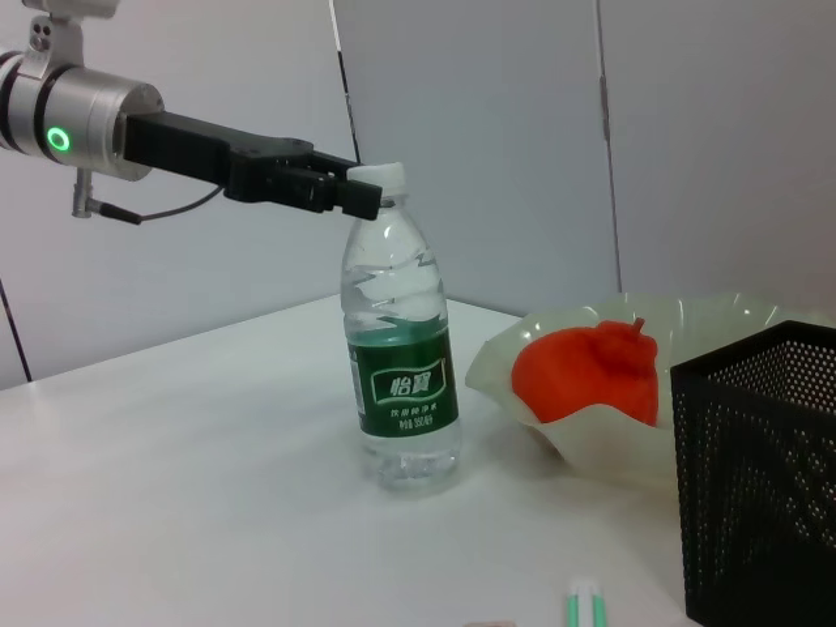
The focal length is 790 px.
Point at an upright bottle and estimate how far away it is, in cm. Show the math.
Pixel: (402, 354)
Edges: (377, 164), (414, 484)
Size in pixels = sqrt((414 - 377)^2 + (484 - 164)^2) = 322 px
Physical size ≈ 18.1 cm
Distance = focal length * physical size / size in pixels = 790 * 18.1 / 322 = 44.4 cm
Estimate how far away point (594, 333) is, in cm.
46.6
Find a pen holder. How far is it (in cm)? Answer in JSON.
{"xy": [764, 472], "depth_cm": 27.3}
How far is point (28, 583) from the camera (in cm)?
42.4
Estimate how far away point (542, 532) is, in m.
0.402
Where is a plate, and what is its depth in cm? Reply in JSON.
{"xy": [588, 423], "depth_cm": 40.2}
